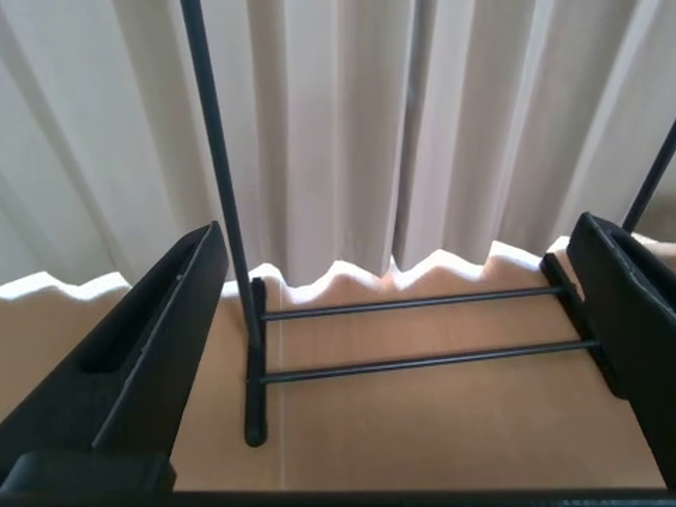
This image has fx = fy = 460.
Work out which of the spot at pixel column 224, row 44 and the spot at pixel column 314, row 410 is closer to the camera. spot at pixel column 224, row 44
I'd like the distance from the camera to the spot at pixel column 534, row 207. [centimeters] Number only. 112.1
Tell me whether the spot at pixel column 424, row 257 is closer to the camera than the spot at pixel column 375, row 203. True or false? False.
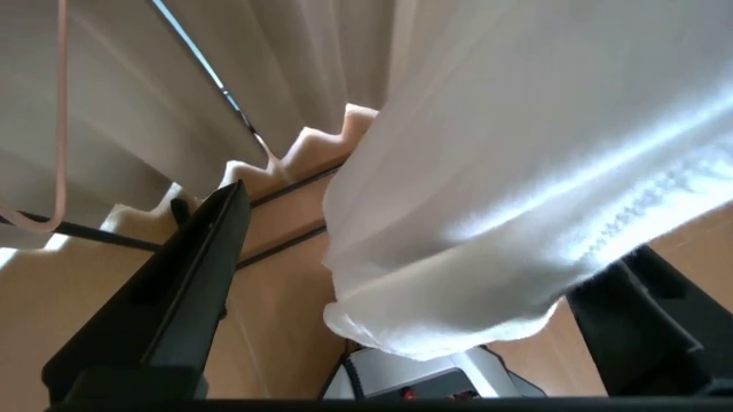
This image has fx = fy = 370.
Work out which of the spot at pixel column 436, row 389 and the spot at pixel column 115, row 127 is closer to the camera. spot at pixel column 115, row 127
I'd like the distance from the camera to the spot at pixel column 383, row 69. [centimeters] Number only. 101.1
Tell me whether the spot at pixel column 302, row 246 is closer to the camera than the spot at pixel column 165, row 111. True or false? False.
